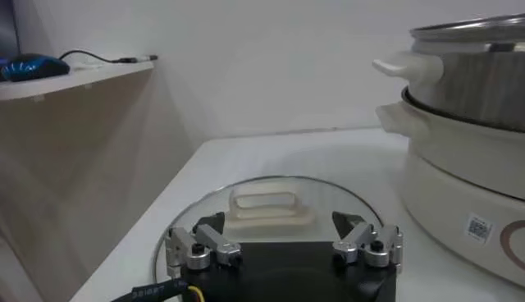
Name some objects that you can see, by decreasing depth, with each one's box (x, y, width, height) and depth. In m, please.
- blue computer mouse: [2, 53, 69, 29]; 0.406 m
- white wall shelf: [0, 62, 153, 39]; 0.366 m
- glass lid: [152, 176, 230, 105]; 0.322 m
- white electric cooker: [372, 14, 153, 272]; 0.227 m
- stainless steel steamer pot: [373, 14, 152, 118]; 0.210 m

